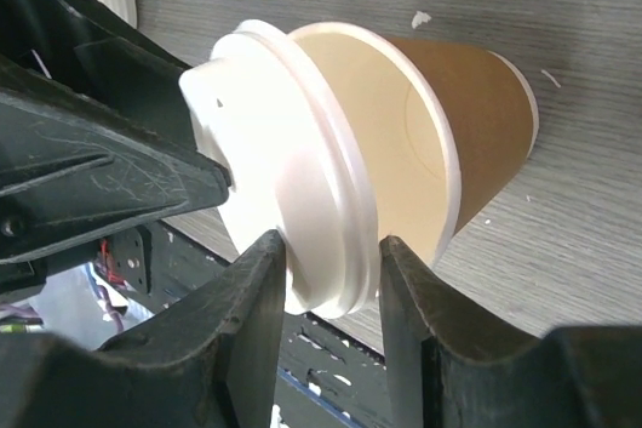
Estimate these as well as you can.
Input: Verify: TCP axis passes within 1.2 inches of the paper cup @ (435, 97). Write 1 for yes and 0 for no.
Output: 0
Input: Which way is the white lid @ (270, 124) from the gripper, left or right? Tell me briefly.
Output: Left.
Input: What's the z-distance of the white lid @ (270, 124) from the camera? Tell me briefly.
Output: It's roughly 5 inches from the lens.
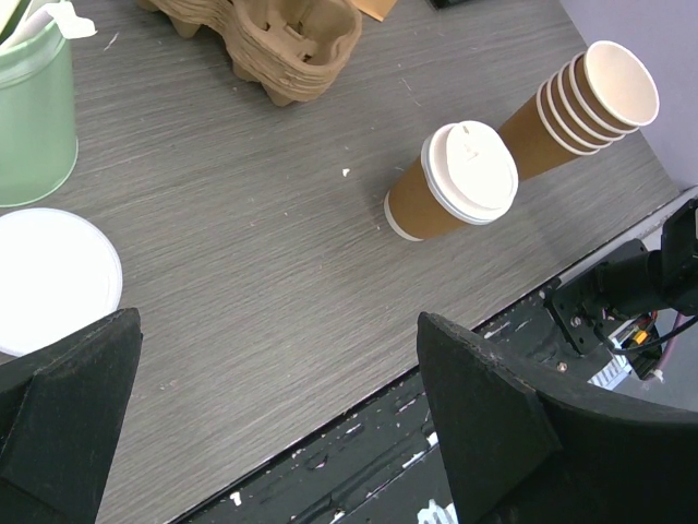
Input: Which way is the white lid @ (39, 266) from the gripper, left or right? Tell me briefly.
Output: Left.
Input: What's the z-distance of the white lid @ (39, 266) from the camera? Tell me briefly.
Output: It's roughly 11 inches from the lens.
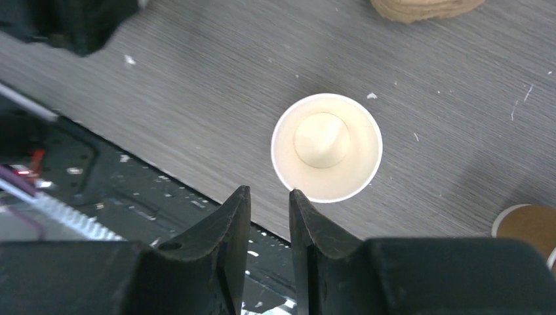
Input: Which way is the cup @ (327, 138) from the gripper, left or right? Tell me briefly.
Output: Right.
Input: What's the z-distance of the cup @ (327, 138) from the camera? Tell me briefly.
Output: It's roughly 12 inches from the lens.
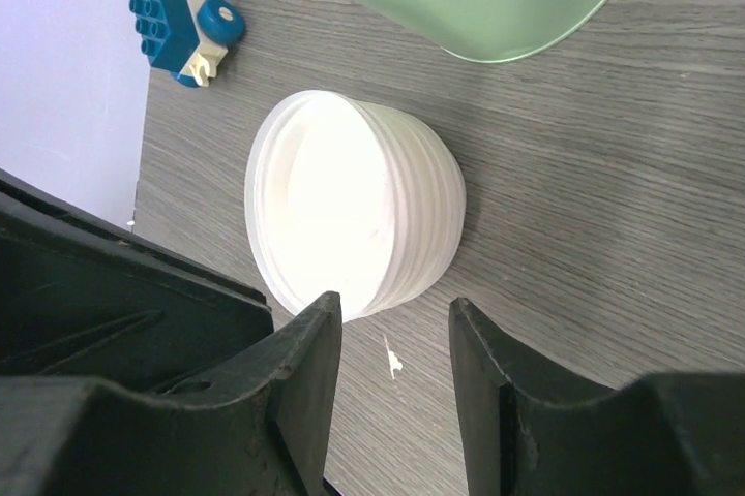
Input: Which way is the green cup @ (492, 31) from the gripper, left or right? Tell me briefly.
Output: Right.
Input: What's the z-distance of the small toy car @ (190, 30) from the camera? Tell me briefly.
Output: It's roughly 11 inches from the lens.
